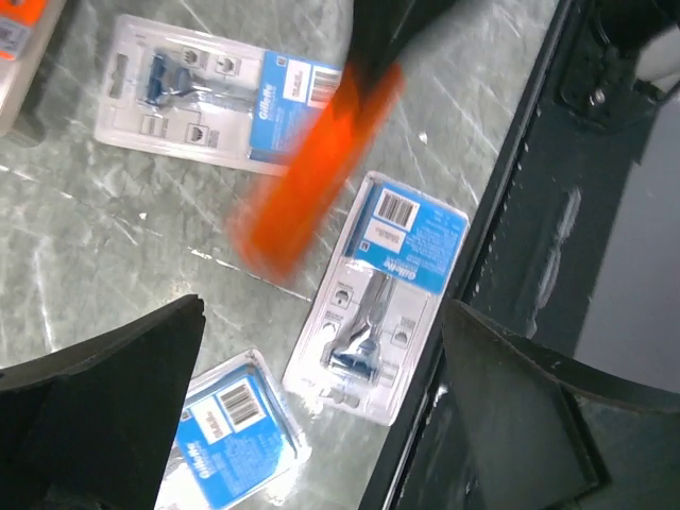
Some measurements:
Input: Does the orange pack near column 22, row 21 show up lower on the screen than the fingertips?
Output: No.
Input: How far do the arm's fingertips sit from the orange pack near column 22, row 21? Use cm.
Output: Approximately 25.1 centimetres.
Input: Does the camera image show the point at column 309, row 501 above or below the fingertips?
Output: Below.
